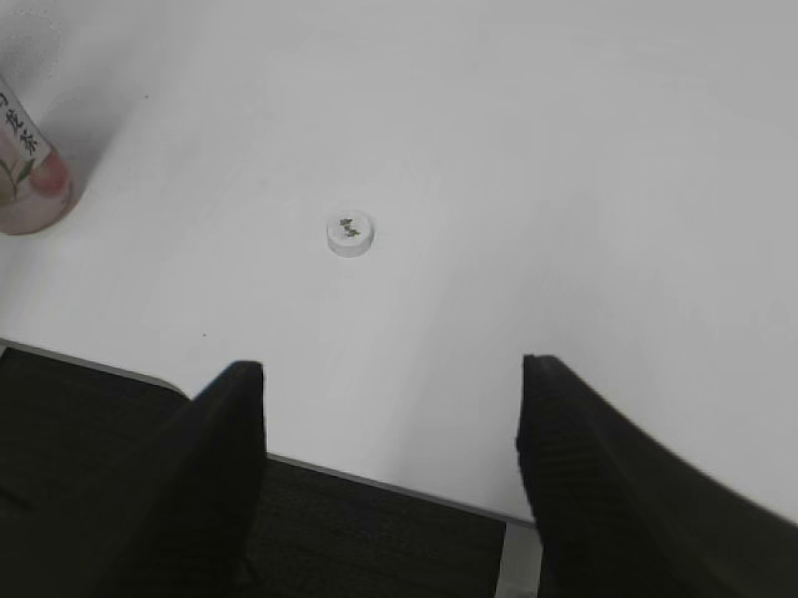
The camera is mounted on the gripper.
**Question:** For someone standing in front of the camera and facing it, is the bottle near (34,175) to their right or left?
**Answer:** right

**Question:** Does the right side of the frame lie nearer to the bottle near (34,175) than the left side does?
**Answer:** no

